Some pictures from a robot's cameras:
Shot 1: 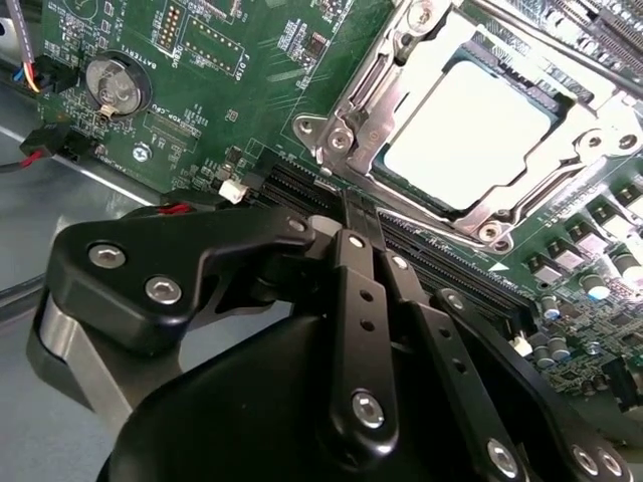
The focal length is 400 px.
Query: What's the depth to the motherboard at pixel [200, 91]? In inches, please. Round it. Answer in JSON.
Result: {"estimate_in": 6}
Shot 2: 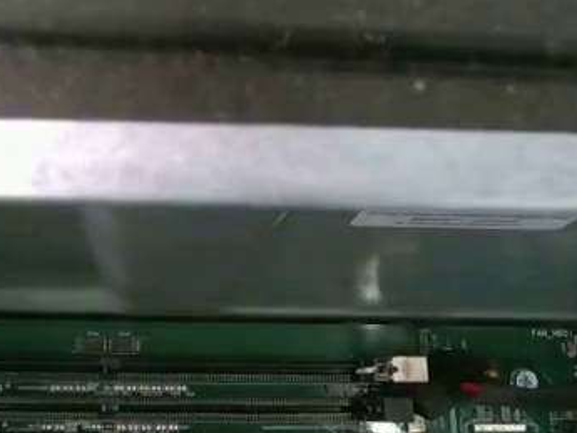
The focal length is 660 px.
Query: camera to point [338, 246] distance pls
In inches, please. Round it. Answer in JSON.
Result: {"estimate_in": 4}
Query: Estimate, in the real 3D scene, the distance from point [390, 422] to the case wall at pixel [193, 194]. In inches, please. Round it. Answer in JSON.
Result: {"estimate_in": 6}
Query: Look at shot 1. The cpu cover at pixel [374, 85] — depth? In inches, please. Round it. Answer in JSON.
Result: {"estimate_in": 5}
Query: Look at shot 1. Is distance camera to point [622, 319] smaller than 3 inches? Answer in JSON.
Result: {"estimate": false}
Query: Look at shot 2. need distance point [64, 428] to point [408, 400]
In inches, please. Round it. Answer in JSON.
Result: {"estimate_in": 4}
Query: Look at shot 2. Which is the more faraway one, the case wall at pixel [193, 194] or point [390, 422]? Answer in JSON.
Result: {"estimate": "point [390, 422]"}
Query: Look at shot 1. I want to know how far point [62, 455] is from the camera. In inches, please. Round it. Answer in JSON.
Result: {"estimate_in": 4}
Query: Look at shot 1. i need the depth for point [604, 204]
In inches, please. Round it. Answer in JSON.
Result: {"estimate_in": 6}
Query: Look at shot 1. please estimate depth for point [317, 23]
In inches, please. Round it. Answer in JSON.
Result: {"estimate_in": 5}
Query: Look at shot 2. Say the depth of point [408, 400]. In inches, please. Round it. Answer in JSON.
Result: {"estimate_in": 7}
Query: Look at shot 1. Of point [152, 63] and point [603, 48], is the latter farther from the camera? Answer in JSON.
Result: {"estimate": false}
